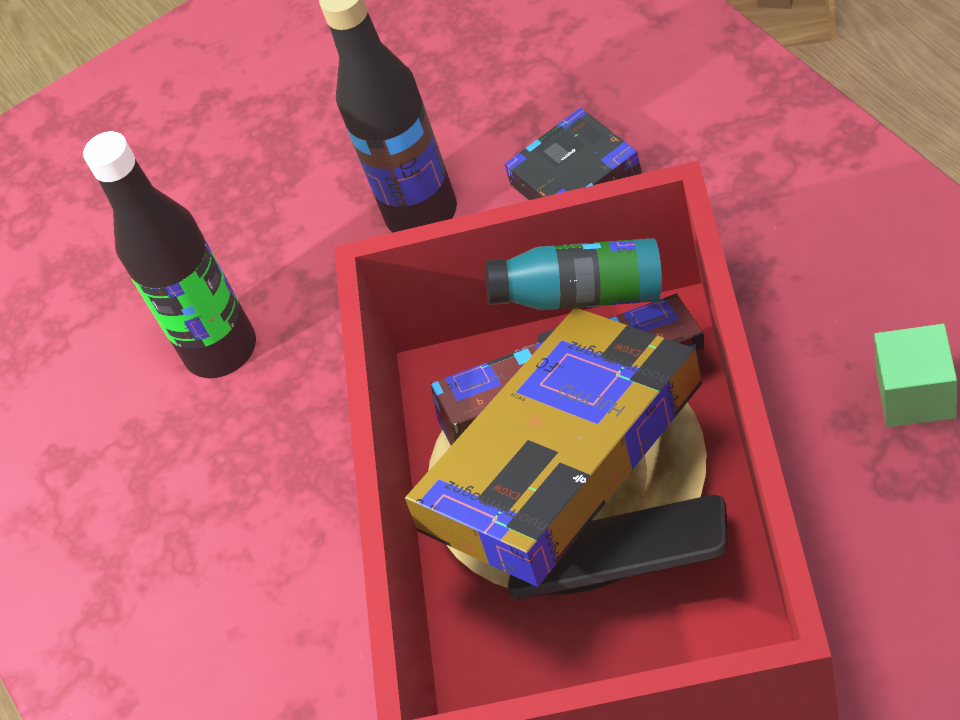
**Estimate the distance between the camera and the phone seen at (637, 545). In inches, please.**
43.9 inches.

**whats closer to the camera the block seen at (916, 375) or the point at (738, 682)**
The point at (738, 682).

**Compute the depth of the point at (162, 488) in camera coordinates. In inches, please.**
50.5 inches.

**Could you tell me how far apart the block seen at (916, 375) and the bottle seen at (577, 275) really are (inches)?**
9.1 inches.

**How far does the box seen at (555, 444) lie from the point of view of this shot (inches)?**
42.8 inches.

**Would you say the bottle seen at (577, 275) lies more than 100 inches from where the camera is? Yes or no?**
No.

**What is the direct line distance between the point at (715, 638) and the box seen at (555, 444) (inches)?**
6.5 inches.

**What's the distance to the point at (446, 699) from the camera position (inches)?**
44.6 inches.

